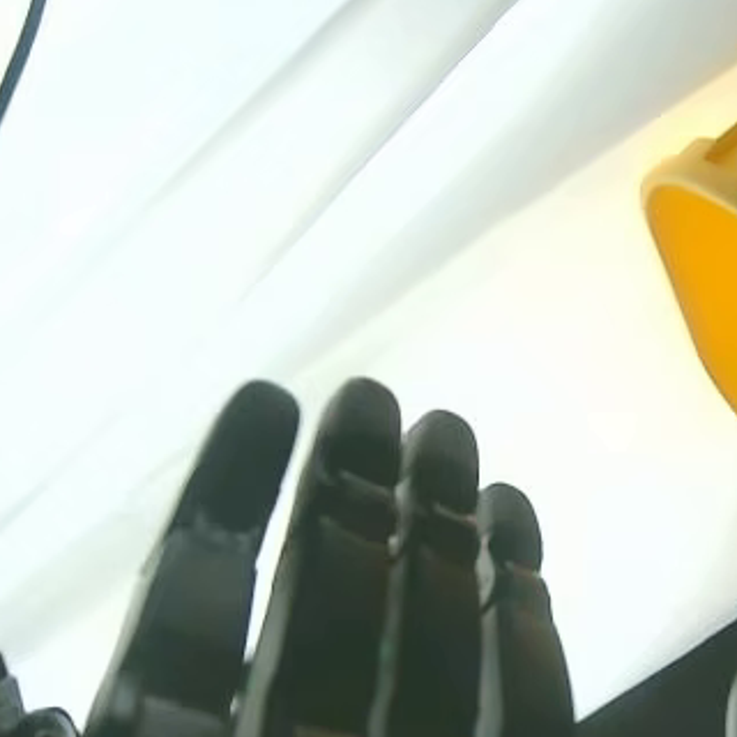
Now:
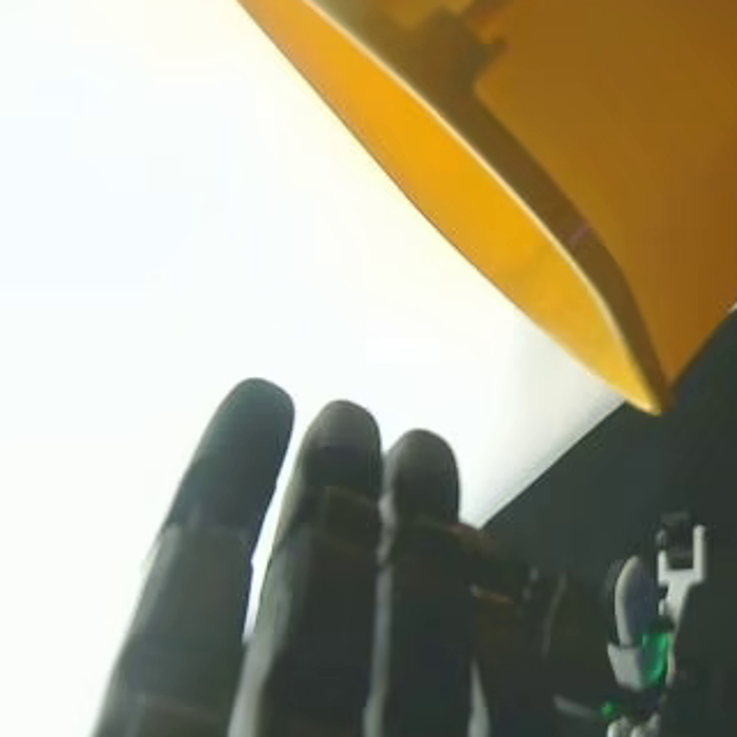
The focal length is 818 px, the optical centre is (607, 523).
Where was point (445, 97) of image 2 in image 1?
out of view
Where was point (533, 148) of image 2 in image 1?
out of view
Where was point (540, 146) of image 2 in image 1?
out of view
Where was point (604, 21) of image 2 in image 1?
out of view
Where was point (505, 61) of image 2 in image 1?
out of view
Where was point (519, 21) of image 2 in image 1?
out of view
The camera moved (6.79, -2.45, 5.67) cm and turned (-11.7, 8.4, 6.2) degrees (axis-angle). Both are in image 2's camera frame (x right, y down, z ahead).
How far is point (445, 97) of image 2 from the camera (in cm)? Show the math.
Match in image 1: out of view, so can't triangulate
Depth by eye ≈ 17.0 cm
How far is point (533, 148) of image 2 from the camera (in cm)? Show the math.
Match in image 1: out of view, so can't triangulate
Depth by eye ≈ 18.1 cm
